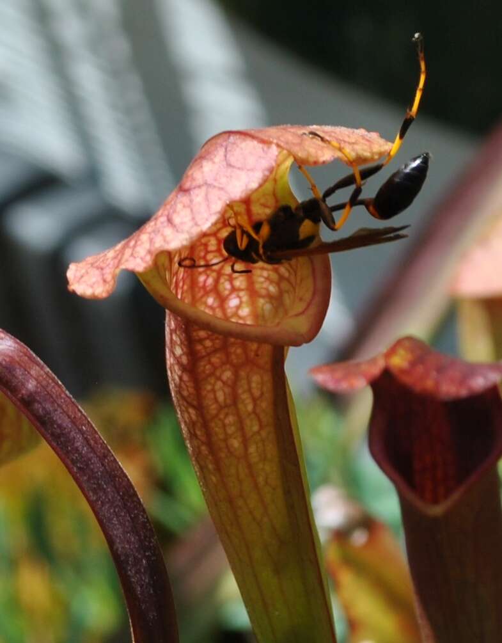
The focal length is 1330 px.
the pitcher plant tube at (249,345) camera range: 219 mm.
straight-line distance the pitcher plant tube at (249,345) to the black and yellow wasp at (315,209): 25 mm.
